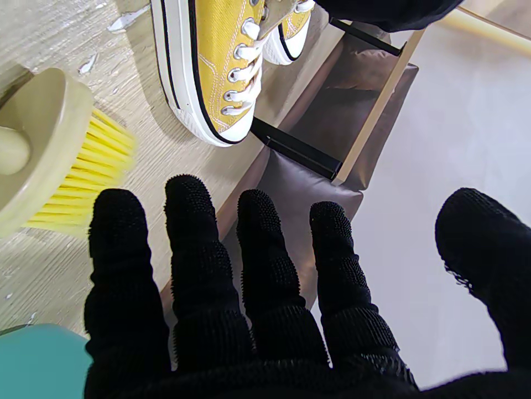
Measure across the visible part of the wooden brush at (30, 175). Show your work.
True size ~ 7.1 cm
Endpoints: (12, 95), (43, 228)
Size in pixels = sqrt((43 - 12)**2 + (228 - 95)**2) = 137 px
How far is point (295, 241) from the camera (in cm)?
54.5
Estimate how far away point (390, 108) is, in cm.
67.9
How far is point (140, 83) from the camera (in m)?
0.212
